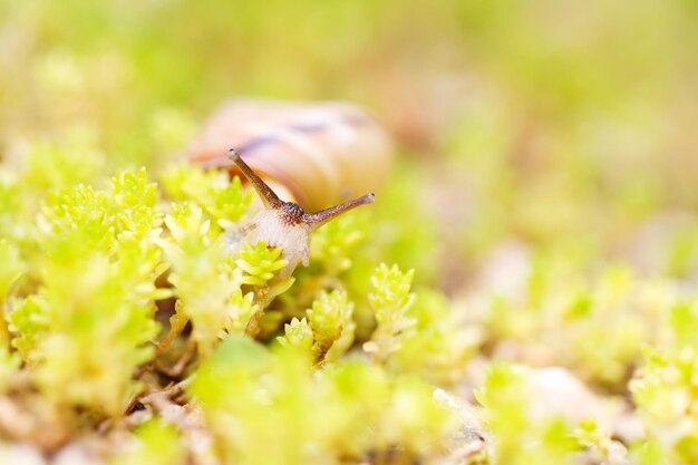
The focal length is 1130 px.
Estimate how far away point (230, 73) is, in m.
0.13
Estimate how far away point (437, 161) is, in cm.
12.9
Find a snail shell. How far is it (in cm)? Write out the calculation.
Location: (298, 147)
Edges: (200, 132), (391, 163)
Span in pixels = sqrt((391 - 200)^2 + (163 - 132)^2) = 193 px
Actual span ≈ 1.7 cm
Depth = focal length * actual span / span in pixels = 1130 * 1.7 / 193 = 10.0 cm
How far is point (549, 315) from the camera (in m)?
0.10
